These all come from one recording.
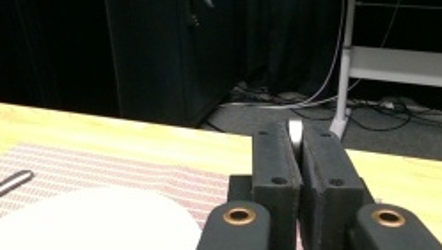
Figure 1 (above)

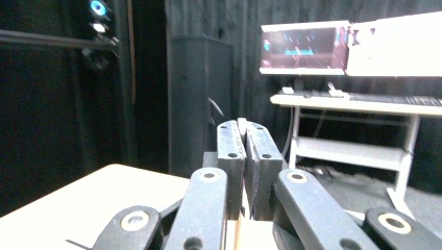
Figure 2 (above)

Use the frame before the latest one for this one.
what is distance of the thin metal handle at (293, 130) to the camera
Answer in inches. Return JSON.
{"value_in": 4.3}
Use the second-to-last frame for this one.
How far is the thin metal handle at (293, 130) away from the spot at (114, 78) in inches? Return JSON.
{"value_in": 55.7}
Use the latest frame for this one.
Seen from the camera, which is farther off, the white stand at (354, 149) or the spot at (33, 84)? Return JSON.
{"value": "white stand at (354, 149)"}
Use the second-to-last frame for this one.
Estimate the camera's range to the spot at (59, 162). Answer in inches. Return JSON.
{"value_in": 18.5}
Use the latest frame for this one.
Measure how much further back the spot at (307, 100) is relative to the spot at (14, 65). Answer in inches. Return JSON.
{"value_in": 13.4}
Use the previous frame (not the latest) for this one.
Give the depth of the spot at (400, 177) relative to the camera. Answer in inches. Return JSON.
{"value_in": 15.3}
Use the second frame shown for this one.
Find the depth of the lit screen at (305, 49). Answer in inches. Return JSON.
{"value_in": 64.7}
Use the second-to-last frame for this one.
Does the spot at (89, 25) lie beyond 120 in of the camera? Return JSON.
{"value": false}
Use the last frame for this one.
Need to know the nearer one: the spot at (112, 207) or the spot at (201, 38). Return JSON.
{"value": "spot at (112, 207)"}
